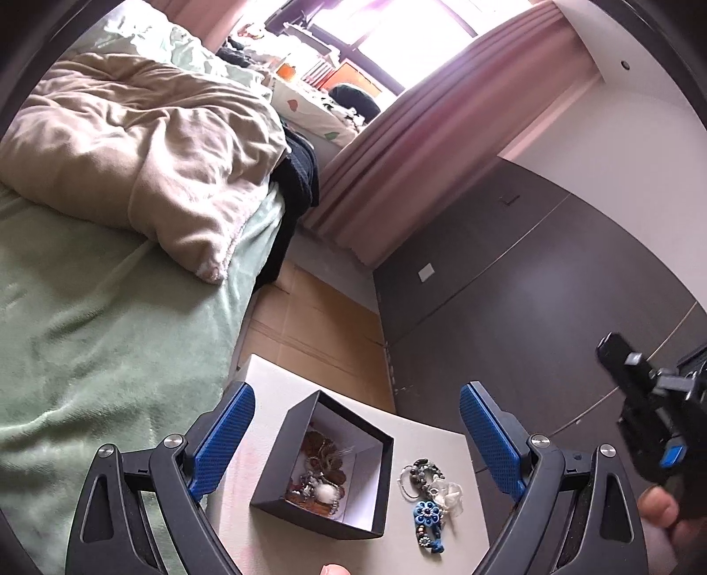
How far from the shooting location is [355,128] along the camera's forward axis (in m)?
1.29

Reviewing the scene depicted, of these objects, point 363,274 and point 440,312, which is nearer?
point 440,312

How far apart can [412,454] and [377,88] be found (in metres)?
2.41

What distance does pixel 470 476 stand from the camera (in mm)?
402

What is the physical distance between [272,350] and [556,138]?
1.83 meters

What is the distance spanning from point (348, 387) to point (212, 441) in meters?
0.99

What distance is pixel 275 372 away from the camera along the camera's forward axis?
0.29 metres

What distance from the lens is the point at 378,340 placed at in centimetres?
137.8

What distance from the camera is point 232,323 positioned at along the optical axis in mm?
300

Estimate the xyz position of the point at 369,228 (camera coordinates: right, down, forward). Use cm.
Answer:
(8.6, -48.3, 160.2)

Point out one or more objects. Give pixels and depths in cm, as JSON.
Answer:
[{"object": "black box", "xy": [325, 469], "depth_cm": 23.8}]

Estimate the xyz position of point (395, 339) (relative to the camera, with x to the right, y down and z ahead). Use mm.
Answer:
(201, 156, 1348)

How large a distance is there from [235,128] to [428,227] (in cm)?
136.7

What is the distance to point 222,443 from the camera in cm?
7.6

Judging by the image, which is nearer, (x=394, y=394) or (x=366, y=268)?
(x=394, y=394)

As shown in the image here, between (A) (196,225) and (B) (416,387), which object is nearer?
(A) (196,225)

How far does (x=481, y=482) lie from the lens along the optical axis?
657 millimetres

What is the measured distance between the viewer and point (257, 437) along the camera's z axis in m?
0.23
